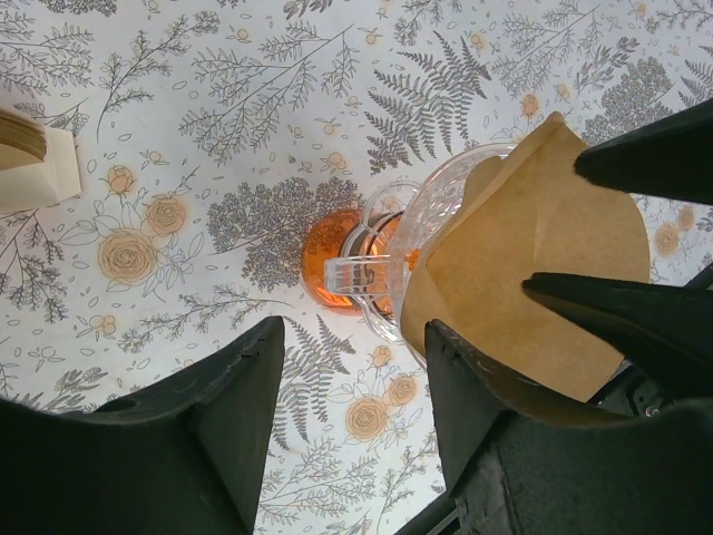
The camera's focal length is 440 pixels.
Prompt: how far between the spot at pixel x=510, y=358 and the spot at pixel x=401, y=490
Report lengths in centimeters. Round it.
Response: Approximately 28 cm.

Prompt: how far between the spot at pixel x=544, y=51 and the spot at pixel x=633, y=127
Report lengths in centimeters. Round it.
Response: Approximately 14 cm.

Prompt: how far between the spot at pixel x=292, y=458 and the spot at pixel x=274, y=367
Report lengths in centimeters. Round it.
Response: Approximately 27 cm.

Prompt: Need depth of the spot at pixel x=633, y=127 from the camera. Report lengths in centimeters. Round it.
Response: The spot at pixel x=633, y=127 sits about 48 cm away.

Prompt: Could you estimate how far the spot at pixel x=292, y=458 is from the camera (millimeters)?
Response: Roughly 367 mm from the viewpoint.

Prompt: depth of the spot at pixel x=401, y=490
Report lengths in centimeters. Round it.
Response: That's 40 cm.

